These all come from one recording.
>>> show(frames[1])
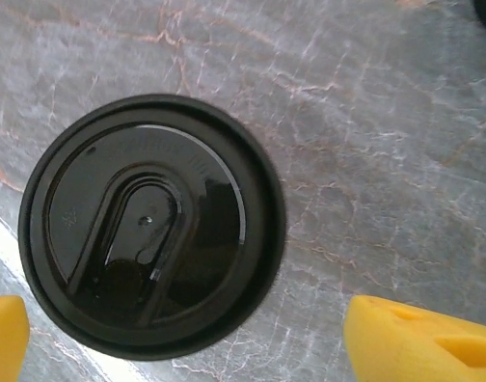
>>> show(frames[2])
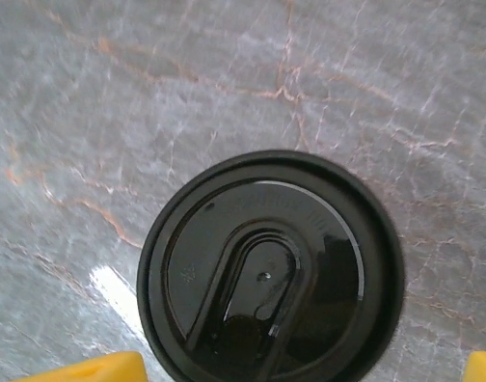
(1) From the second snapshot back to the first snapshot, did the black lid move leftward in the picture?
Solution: yes
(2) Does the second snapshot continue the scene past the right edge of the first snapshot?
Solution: no
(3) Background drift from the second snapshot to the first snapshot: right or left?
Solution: left
